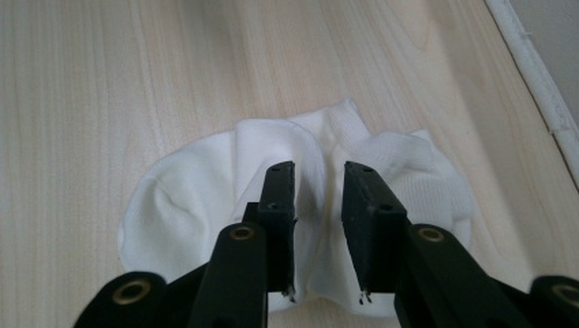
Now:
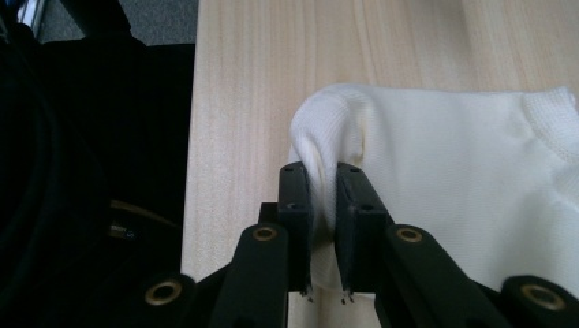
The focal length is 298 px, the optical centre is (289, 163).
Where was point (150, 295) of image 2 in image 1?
on the gripper
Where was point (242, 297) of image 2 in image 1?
on the gripper
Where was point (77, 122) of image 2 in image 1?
out of view
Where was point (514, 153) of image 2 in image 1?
hidden
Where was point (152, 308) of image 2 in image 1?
on the gripper
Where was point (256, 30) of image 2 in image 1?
[53, 101]
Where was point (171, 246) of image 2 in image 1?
hidden
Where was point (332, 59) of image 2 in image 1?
[123, 117]
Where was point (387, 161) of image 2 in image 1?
[162, 206]
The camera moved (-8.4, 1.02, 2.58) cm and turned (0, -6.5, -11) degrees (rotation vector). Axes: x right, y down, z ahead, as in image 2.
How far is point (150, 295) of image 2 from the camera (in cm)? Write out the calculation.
Same point in image 1: it moves with the camera, so can't triangulate
Estimated depth: about 5.1 cm
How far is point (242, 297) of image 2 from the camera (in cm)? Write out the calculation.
Same point in image 1: it moves with the camera, so can't triangulate
Estimated depth: about 5.0 cm
